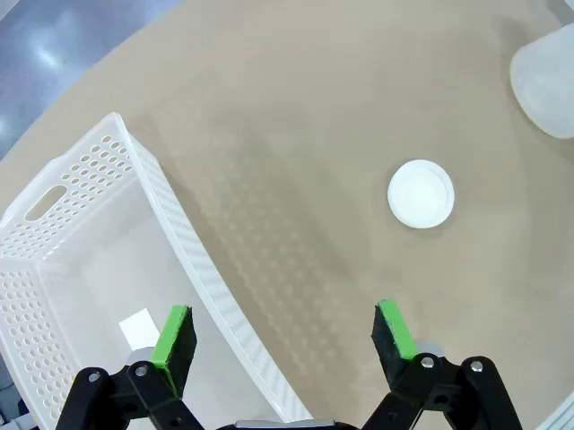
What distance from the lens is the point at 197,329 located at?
10.01 inches

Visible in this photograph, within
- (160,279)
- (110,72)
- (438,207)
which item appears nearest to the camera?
(438,207)

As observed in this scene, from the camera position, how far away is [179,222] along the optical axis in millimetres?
231

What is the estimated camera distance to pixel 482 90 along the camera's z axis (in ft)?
0.830

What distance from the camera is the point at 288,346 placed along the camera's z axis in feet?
0.802

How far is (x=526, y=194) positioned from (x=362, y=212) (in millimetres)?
160

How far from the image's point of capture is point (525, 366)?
8.56 inches

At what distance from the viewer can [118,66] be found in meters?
0.299

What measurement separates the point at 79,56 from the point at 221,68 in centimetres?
163.1

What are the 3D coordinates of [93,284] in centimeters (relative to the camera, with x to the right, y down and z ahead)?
(-18.5, 6.1, 27.0)

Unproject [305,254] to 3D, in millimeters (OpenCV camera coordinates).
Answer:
(15, 27, 252)

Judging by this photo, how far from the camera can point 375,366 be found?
23.5 centimetres

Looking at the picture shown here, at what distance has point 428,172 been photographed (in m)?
0.242

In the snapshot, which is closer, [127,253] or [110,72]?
[127,253]

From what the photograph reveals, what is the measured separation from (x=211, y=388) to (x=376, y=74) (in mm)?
312

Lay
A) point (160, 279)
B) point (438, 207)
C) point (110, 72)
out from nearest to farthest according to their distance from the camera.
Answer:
1. point (438, 207)
2. point (160, 279)
3. point (110, 72)

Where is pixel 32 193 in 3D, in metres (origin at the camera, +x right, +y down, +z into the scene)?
(-0.205, -0.022, 0.206)

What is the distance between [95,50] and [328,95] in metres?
1.632

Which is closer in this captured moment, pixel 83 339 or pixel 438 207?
pixel 438 207

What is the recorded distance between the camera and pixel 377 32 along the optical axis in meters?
0.271

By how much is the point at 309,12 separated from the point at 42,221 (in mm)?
326

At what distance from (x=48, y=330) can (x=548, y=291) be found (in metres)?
0.476
